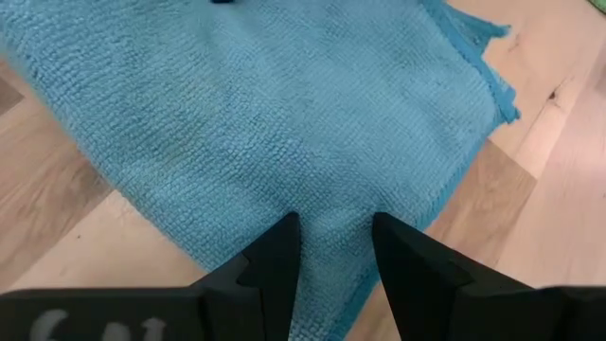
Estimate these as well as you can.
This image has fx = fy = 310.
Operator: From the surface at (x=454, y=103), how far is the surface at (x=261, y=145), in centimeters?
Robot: About 8.3 centimeters, straight-line.
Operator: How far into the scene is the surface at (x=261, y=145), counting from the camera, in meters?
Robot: The surface at (x=261, y=145) sits about 0.105 meters away.
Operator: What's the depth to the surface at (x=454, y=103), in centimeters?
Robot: Estimated at 12.8 centimeters.
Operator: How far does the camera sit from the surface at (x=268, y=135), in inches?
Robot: 4.2 inches from the camera.
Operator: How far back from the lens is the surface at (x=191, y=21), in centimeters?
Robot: The surface at (x=191, y=21) sits about 11.0 centimeters away.
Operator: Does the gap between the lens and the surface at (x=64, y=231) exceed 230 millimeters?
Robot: No
